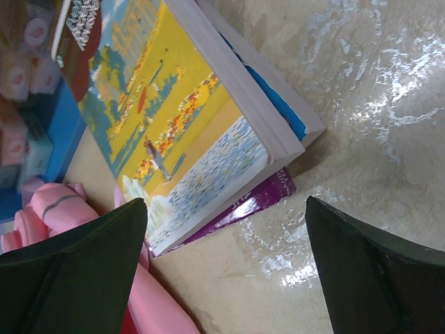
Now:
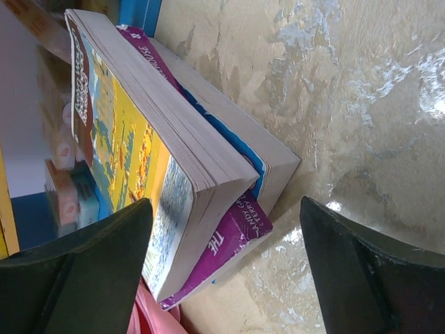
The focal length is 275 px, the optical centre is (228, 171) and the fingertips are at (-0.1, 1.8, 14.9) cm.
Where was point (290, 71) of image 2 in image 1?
[328, 29]
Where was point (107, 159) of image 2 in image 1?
[114, 98]
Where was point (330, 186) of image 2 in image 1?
[346, 145]
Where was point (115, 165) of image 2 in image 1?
[127, 106]
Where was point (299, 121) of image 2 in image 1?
[326, 80]
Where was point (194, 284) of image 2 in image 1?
[197, 237]
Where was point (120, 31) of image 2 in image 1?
out of view
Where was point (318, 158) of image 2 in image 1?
[338, 118]
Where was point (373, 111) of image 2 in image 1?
[404, 80]
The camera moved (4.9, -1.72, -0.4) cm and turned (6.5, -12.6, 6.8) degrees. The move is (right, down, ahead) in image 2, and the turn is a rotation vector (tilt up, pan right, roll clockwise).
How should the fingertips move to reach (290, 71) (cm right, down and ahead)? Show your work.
In image 1: (328, 29)
Lens distortion: small
Without the rotation = (328, 29) rotated by (-6.5, 12.6, -6.8) degrees = (378, 40)
Parallax in x = 378 - 290 = 88 px
Pixels from centre = 378 - 228 = 150 px
Depth = (focal length * move right - pixels from centre * move ahead) / parallax = (275 * 4.9 - 150 * (-0.4)) / 88 = (1347.5 - (-60)) / 88 = 1407.5 / 88 = 16.0 cm
Right of the camera = (x - centre x) * depth / focal length = (290 - 228) * 16.0 / 275 = 3.6 cm
Down from the camera = (y - centre y) * depth / focal length = (71 - 171) * 16.0 / 275 = -5.8 cm
Offset = (right, down, depth) - fingertips = (3.6, -5.8, 16.0) - (-0.1, 1.8, 14.9) = (3.7, -7.6, 1.1) cm
Between the fingers? no
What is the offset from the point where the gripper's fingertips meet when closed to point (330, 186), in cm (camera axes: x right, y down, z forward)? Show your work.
In image 1: (346, 145)
Lens distortion: small
Without the rotation = (346, 145) rotated by (-6.5, 12.6, -6.8) degrees = (422, 156)
Parallax in x = 422 - 330 = 92 px
Pixels from centre = 422 - 228 = 194 px
Depth = (focal length * move right - pixels from centre * move ahead) / parallax = (275 * 4.9 - 194 * (-0.4)) / 92 = (1347.5 - (-77.6)) / 92 = 1425.1 / 92 = 15.5 cm
Right of the camera = (x - centre x) * depth / focal length = (330 - 228) * 15.5 / 275 = 5.7 cm
Down from the camera = (y - centre y) * depth / focal length = (186 - 171) * 15.5 / 275 = 0.8 cm
Offset = (right, down, depth) - fingertips = (5.7, 0.8, 15.5) - (-0.1, 1.8, 14.9) = (5.8, -1.0, 0.6) cm
Between the fingers? no
